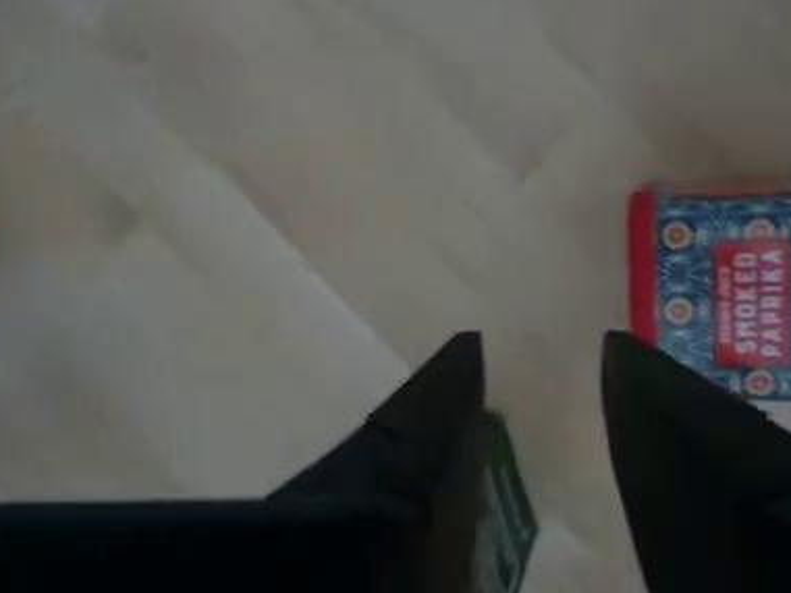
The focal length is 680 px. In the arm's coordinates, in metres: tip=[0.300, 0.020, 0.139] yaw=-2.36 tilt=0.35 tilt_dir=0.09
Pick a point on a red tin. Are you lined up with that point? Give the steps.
Red tin: at (781, 287)
Where the gripper would land: (614, 235)
Error right in the picture ~ 0.050 m
Error up in the picture ~ -0.006 m
Picture right, in the arm's axes = (cos(yaw), sin(yaw)) = (cos(-2.36), sin(-2.36)) = (-0.710, -0.704)
Picture up, in the arm's axes = (-sin(yaw), cos(yaw)) = (0.704, -0.710)
Move = error right * picture right + error up * picture up = 0.050 * (-0.710, -0.704) + (-0.006) * (0.704, -0.710) = (-0.040, -0.031) m
New position = tip + move = (0.300, 0.020) + (-0.040, -0.031) = (0.260, -0.011) m
Distance to move = sqrt((-0.040)**2 + (-0.031)**2) = 0.051 m
Lined up (within 0.02 m)? 0.051 >= 0.02, so no
